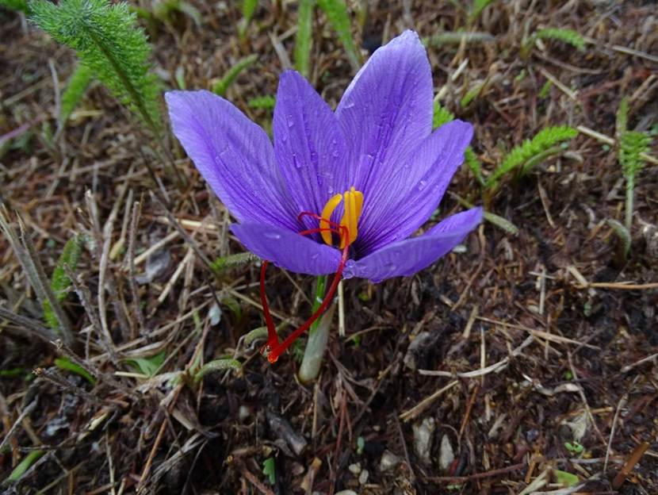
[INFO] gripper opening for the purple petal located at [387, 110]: 2.0 cm
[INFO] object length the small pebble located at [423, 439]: 1.1 cm
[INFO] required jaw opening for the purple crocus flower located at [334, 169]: 6.5 cm
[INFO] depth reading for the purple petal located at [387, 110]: 18.1 cm
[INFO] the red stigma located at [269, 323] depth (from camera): 16.4 cm
